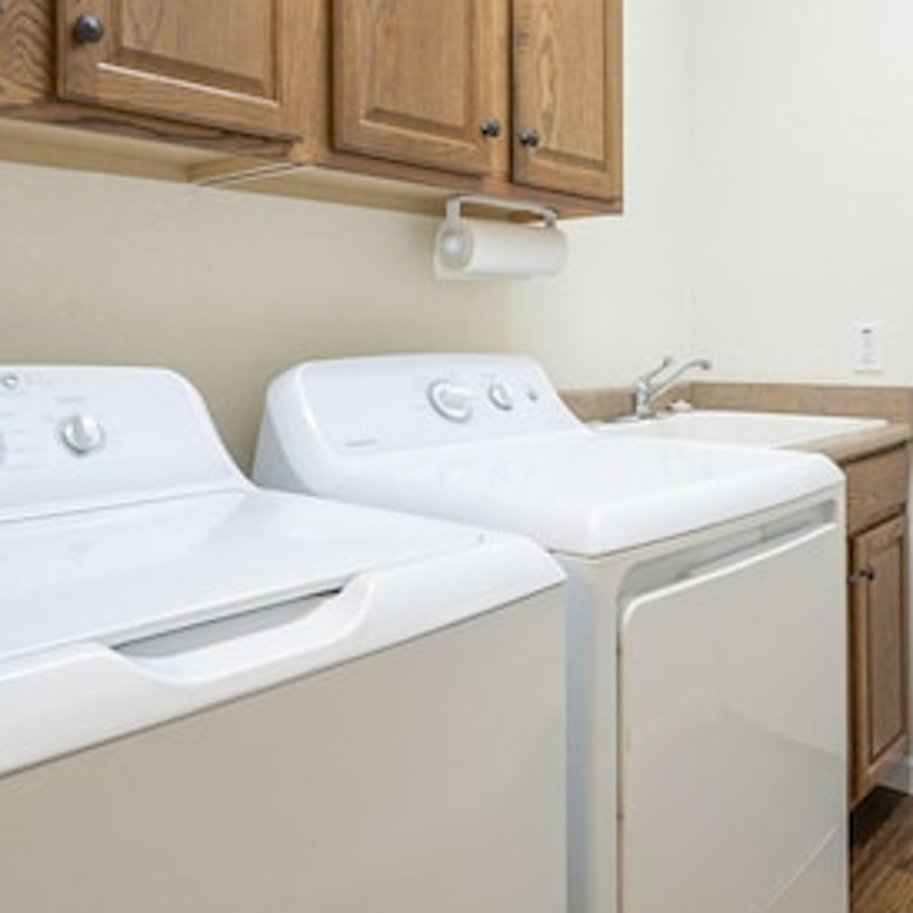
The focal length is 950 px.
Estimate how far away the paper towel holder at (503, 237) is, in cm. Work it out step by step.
Endpoints: (434, 237), (567, 237)
Actual size ≈ 25.4 cm
Apparent size = 567 - 434 = 133 px
Depth = focal length × actual size / apparent size = 950 × 25.4 / 133 = 181.4 cm
